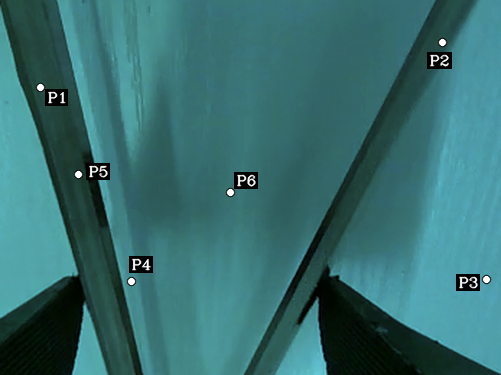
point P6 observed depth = 15 cm.
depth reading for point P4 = 16 cm.
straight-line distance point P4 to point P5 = 4 cm.
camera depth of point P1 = 14 cm.
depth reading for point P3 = 15 cm.
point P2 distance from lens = 13 cm.
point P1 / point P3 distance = 13 cm.
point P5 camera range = 15 cm.
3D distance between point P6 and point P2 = 6 cm.
